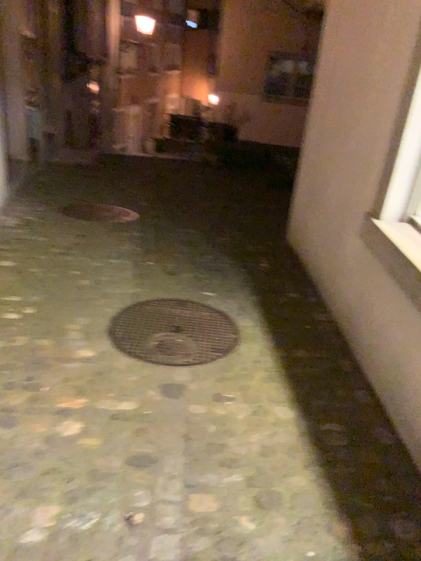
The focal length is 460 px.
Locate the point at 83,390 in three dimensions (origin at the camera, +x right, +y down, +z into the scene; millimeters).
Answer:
(-533, 488, 1960)

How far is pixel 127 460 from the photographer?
1625mm

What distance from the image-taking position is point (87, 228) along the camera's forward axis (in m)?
3.94

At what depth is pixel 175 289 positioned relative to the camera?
9.82ft

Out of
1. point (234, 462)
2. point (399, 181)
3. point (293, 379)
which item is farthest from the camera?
point (293, 379)

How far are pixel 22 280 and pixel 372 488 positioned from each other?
87.3 inches

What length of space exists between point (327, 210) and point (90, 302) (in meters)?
1.49

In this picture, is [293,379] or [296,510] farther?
[293,379]

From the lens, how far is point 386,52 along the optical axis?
2.08 m

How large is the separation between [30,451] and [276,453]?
874 mm

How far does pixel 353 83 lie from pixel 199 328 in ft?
5.11

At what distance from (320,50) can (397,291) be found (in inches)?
82.7

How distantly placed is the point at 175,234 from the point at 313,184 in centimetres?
142

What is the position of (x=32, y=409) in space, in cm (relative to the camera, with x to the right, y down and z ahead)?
(-69, 53, 180)

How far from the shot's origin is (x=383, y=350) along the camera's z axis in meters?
1.90

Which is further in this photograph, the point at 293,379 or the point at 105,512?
the point at 293,379

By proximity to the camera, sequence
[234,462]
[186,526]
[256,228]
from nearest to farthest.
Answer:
[186,526] → [234,462] → [256,228]

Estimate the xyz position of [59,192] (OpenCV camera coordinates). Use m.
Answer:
(-1.60, -0.87, 4.94)

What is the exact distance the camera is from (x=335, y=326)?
2.55 metres

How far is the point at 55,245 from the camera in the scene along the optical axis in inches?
136

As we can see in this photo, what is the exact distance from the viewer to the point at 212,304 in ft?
9.34

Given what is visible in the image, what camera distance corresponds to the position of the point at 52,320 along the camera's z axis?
246 centimetres

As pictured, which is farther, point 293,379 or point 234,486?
point 293,379
